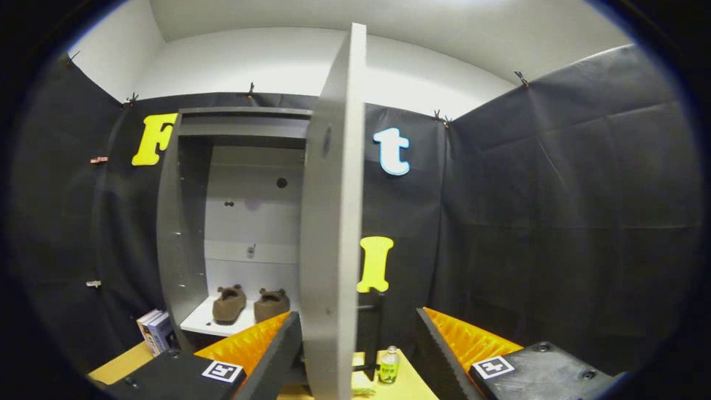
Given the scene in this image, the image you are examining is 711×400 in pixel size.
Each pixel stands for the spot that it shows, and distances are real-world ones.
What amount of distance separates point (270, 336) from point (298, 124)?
528 millimetres

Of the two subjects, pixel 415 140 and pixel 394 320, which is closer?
pixel 394 320

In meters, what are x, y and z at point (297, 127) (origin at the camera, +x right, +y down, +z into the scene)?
(-0.137, -0.199, 0.537)

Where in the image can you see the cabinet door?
(333, 232)

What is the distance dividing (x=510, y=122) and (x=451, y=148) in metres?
0.425

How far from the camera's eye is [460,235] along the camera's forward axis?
1.039 metres

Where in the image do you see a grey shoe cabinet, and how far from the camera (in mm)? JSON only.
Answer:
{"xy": [193, 217], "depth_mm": 599}

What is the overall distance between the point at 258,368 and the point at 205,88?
4.691 feet

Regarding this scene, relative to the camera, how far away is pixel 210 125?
0.485 m

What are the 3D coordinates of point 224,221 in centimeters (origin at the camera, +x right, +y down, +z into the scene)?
(-44.2, 7.7, 72.2)

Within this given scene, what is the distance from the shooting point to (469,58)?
1.477 meters

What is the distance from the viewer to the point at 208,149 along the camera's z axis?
2.268 feet

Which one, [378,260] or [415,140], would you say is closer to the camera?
[378,260]

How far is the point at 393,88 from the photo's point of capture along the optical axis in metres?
1.270

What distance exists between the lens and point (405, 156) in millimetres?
1178

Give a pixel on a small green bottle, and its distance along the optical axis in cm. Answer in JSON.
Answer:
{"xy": [389, 365], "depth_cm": 56.9}

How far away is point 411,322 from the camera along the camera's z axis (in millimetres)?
1085

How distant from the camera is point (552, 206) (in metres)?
0.585

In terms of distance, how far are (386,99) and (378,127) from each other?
24.5cm

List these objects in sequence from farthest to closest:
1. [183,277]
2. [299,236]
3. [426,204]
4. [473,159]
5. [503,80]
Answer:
[503,80]
[426,204]
[473,159]
[299,236]
[183,277]
